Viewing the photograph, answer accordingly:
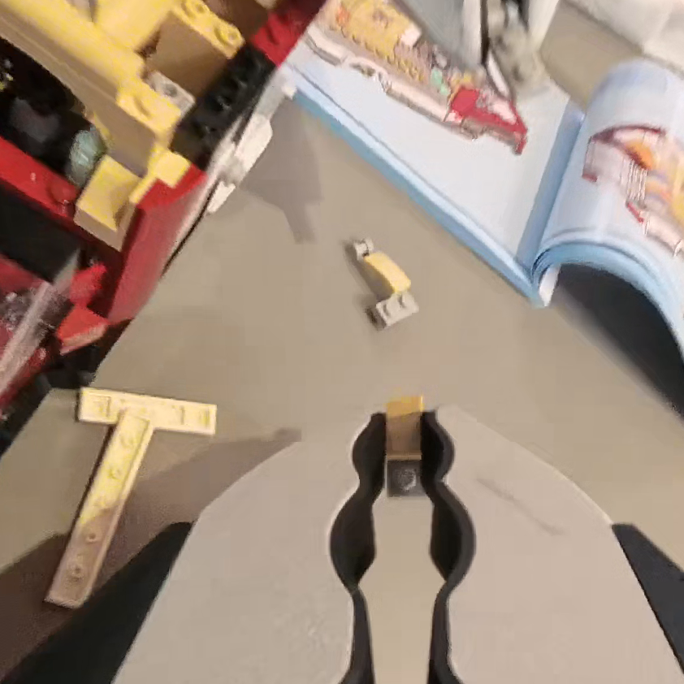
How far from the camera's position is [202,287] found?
19.9 centimetres

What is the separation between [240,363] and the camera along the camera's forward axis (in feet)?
0.633

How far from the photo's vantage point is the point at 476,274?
0.259 metres

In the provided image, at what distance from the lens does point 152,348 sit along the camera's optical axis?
183 mm

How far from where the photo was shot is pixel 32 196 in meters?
0.140

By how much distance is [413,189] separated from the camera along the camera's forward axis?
0.846 ft

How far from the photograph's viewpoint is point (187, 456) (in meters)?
0.173

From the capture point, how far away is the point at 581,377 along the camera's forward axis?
26.3 centimetres

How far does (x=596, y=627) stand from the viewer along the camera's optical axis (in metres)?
0.071

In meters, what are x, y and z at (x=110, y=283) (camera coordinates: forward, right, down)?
(0.153, -0.049, -0.011)
